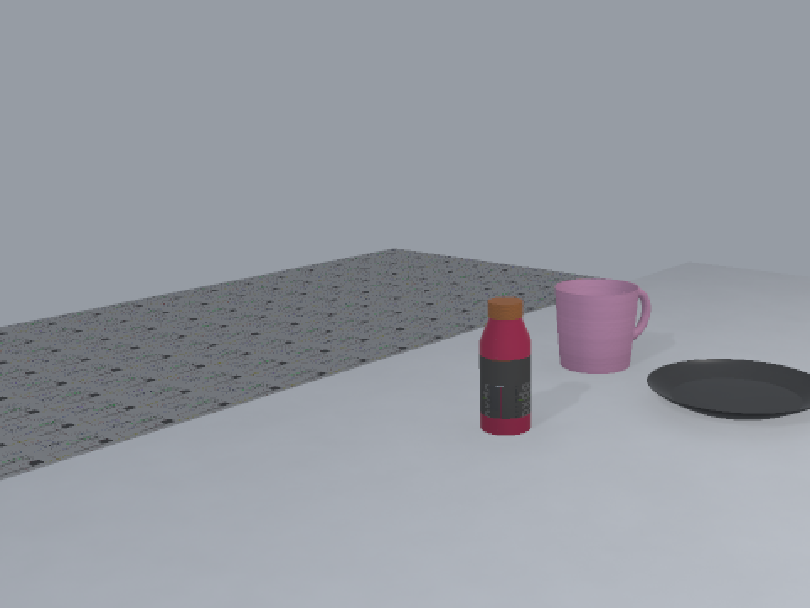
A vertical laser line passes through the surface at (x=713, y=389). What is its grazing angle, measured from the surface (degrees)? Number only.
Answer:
90
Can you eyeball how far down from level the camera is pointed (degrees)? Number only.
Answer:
13
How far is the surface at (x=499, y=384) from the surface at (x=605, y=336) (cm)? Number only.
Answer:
20.4
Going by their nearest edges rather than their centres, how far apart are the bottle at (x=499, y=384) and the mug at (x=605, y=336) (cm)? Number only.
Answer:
14.9
